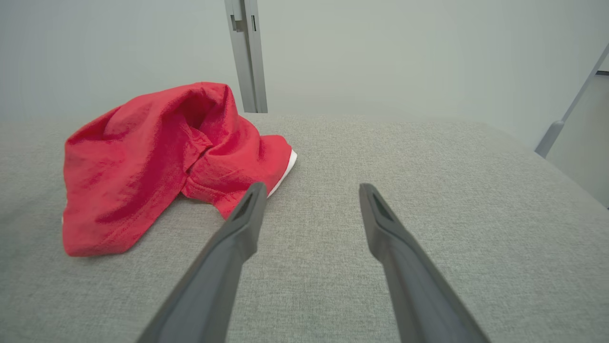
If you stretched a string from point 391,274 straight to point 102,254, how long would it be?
22.1 centimetres
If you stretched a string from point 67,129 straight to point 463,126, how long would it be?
66.6 centimetres
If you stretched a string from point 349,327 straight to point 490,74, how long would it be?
80.3 centimetres
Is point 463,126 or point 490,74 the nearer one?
point 463,126
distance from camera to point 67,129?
37.1 centimetres
